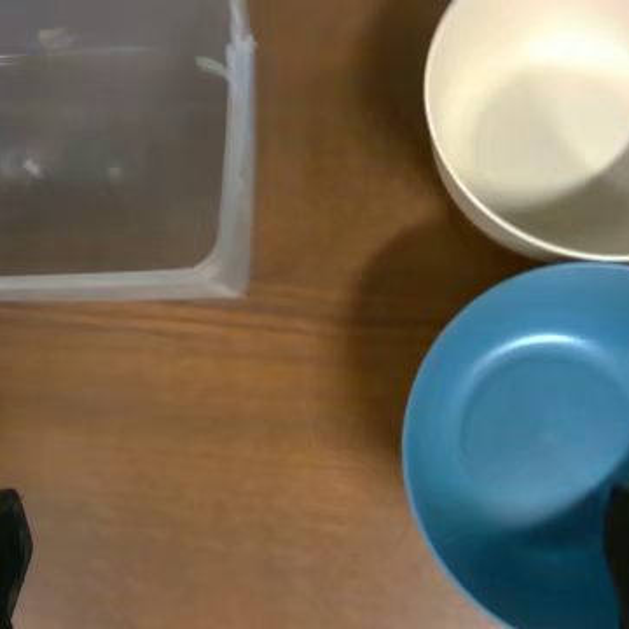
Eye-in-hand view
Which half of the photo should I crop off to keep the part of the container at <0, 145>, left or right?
right
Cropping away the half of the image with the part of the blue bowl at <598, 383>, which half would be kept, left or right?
left
